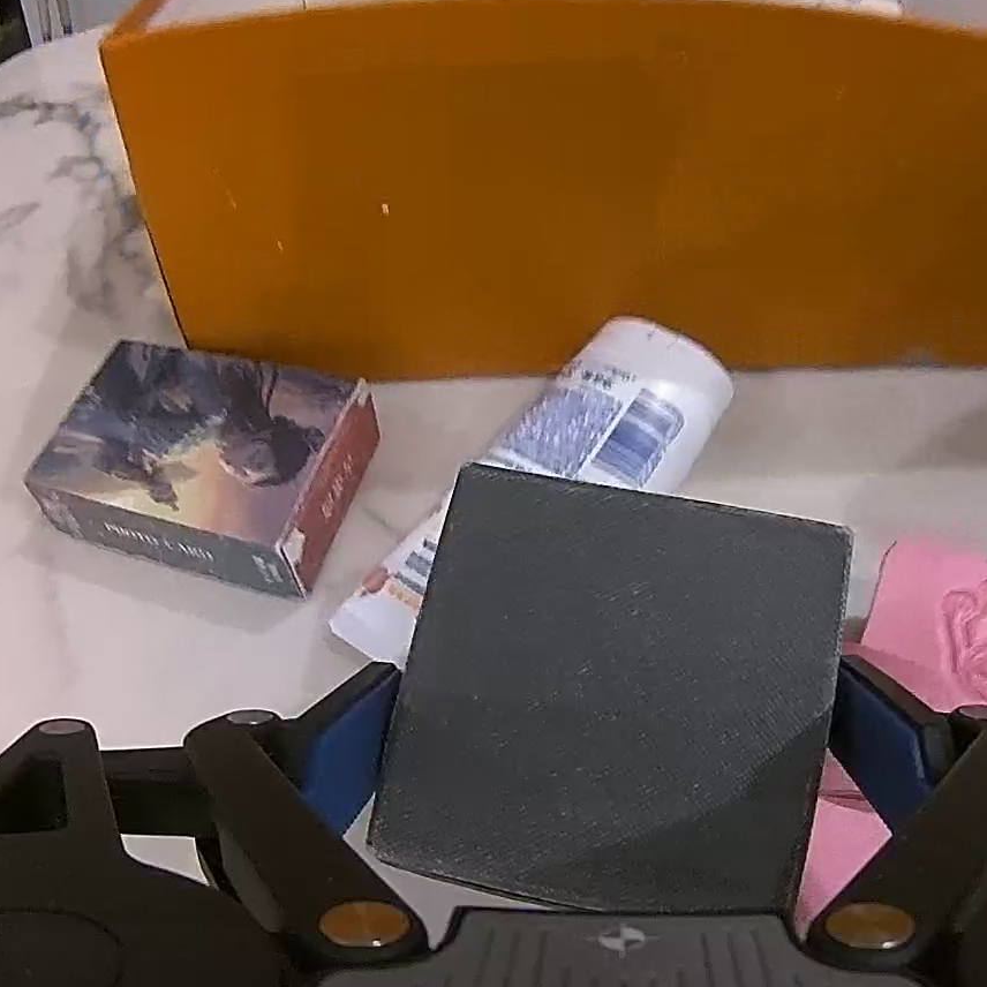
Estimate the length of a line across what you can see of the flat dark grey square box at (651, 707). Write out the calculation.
True size ≈ 6.5 cm
Endpoints: (407, 663), (825, 740)
Apparent size = sqrt((825 - 407)^2 + (740 - 663)^2) = 425 px
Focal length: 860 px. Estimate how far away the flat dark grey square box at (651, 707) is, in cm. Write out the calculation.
Distance = focal length * true size / apparent size = 860 * 6.5 / 425 = 13.2 cm
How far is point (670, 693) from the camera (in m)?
0.125
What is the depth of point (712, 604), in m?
0.129
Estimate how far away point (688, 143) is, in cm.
19.7
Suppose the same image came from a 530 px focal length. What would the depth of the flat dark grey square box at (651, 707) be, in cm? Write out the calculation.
Distance = focal length * true size / apparent size = 530 * 6.5 / 425 = 8.1 cm
